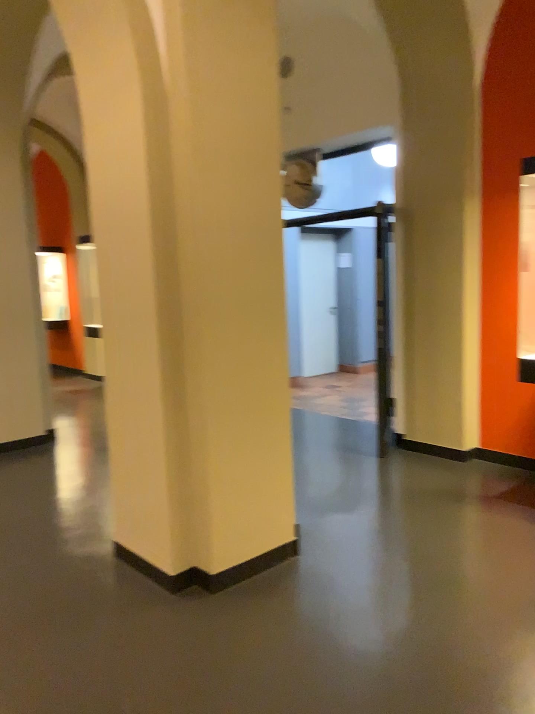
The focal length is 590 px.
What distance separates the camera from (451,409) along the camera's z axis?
4566mm

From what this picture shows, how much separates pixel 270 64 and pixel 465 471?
118 inches

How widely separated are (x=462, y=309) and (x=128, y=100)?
9.35 ft

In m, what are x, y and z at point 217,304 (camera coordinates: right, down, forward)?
(-0.22, -0.20, 2.68)

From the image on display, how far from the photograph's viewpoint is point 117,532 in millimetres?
3225

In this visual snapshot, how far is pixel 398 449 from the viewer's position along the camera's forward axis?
4867 millimetres

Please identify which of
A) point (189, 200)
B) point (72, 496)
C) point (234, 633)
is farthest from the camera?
point (72, 496)

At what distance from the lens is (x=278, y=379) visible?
2953 millimetres

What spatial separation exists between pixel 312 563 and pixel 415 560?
514 mm

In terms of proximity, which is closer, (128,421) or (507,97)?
(128,421)

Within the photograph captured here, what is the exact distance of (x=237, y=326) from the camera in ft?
9.04

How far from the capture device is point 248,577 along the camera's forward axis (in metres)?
2.86

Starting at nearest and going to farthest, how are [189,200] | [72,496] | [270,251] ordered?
[189,200], [270,251], [72,496]

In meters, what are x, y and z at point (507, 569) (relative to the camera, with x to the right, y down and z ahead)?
(1.15, 1.05, 2.85)

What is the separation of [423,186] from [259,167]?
2196mm

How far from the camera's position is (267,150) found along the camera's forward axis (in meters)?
2.80

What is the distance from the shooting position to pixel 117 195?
2.81 metres

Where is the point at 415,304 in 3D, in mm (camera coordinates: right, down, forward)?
(1179, -357, 4707)

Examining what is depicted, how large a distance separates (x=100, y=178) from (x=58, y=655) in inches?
81.6

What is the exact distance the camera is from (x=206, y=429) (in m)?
2.71

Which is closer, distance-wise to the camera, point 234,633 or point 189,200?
point 234,633

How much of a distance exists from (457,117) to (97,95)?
273 centimetres

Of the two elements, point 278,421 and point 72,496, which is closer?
point 278,421
